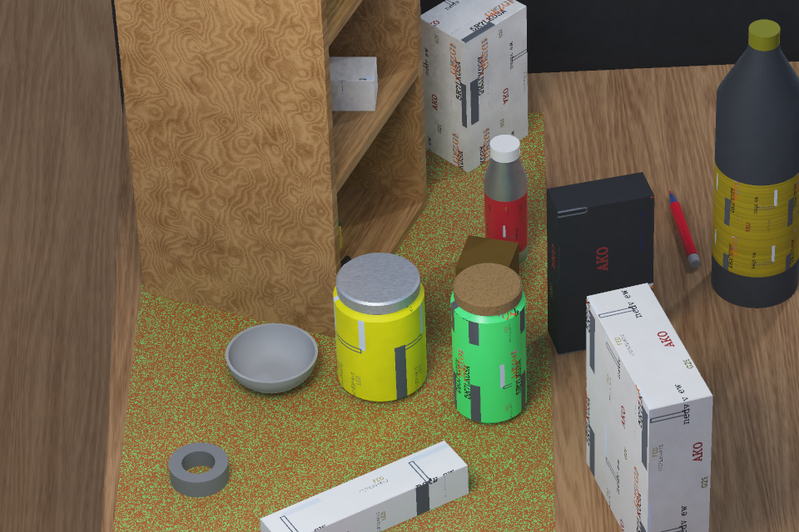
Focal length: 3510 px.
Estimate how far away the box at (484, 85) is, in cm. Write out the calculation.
Real size ≈ 11.2 cm
Opposite edges: (423, 86), (527, 85)
Apparent size = √((527 - 423)² + (86 - 85)²) = 104 px
Distance = focal length × real size / apparent size = 3510 × 11.2 / 104 = 378.0 cm
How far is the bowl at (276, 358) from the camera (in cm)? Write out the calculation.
Real size ≈ 8.9 cm
Opposite edges: (225, 358), (316, 358)
Apparent size = 316 - 225 = 91 px
Distance = focal length × real size / apparent size = 3510 × 8.9 / 91 = 343.3 cm
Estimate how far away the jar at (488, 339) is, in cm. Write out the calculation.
Real size ≈ 15.9 cm
Opposite edges: (486, 263), (491, 422)
Apparent size = √((491 - 486)² + (422 - 263)²) = 159 px
Distance = focal length × real size / apparent size = 3510 × 15.9 / 159 = 351.0 cm
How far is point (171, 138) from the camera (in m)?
3.422
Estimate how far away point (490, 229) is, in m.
3.559
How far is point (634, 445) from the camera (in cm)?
316.3
